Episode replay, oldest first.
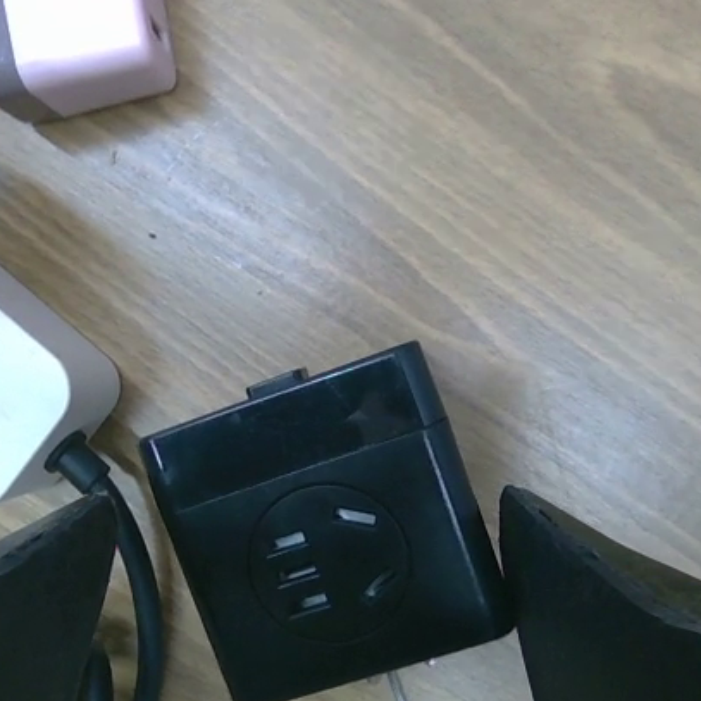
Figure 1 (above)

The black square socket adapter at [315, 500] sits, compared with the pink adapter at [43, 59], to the right in the photo.
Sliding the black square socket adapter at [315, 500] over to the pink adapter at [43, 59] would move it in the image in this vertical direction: up.
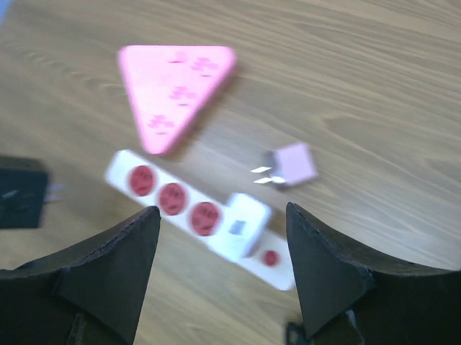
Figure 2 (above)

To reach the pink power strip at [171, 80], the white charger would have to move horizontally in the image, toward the left.
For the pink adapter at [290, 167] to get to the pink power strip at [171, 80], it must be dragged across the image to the left.
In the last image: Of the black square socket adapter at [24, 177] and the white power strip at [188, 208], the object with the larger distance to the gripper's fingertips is the black square socket adapter.
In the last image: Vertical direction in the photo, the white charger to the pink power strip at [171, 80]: up.
